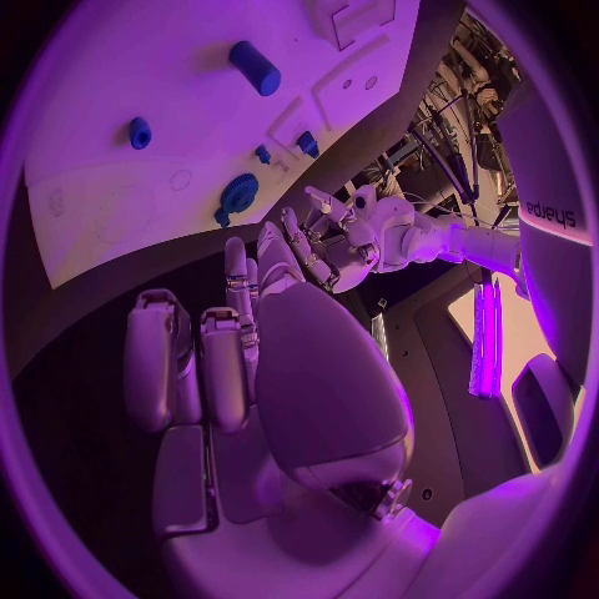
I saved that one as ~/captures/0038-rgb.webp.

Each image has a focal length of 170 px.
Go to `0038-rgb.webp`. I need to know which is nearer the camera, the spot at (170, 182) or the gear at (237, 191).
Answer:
The spot at (170, 182) is closer to the camera.
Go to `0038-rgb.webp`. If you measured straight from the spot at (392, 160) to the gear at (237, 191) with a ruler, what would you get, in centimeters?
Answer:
It comes to 144.0 cm.
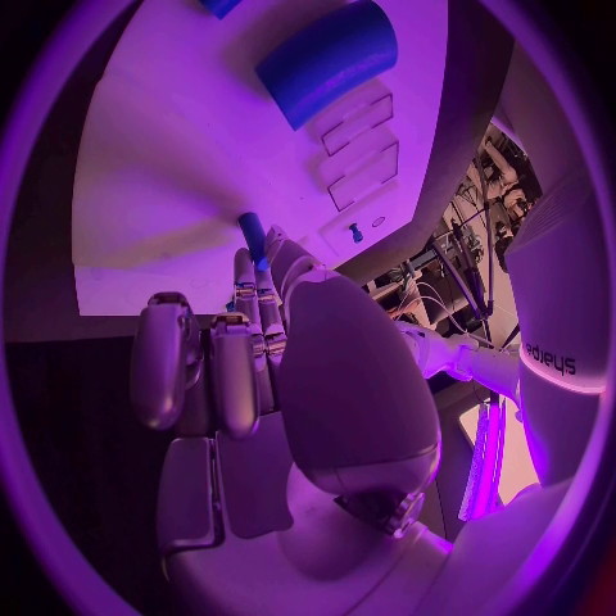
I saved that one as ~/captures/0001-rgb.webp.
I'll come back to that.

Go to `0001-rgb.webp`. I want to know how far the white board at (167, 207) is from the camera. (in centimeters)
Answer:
Maybe 9.1 cm.
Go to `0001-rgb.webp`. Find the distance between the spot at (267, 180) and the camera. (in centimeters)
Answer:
Depth: 11.8 cm.
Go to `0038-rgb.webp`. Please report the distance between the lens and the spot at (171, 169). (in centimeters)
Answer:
11.1 cm or so.
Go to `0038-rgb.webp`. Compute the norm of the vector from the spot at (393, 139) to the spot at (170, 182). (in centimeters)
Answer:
Around 67.7 cm, point to point.
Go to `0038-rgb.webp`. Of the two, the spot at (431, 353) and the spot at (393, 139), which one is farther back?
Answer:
The spot at (431, 353) is further away.
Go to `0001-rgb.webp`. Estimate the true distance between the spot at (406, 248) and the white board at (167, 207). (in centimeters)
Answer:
About 57.9 cm apart.
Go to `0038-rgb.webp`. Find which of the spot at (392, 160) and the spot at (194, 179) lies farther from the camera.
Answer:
The more distant is the spot at (392, 160).
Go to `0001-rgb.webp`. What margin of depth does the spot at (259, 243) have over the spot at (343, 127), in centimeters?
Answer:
The gap is 3.6 cm.
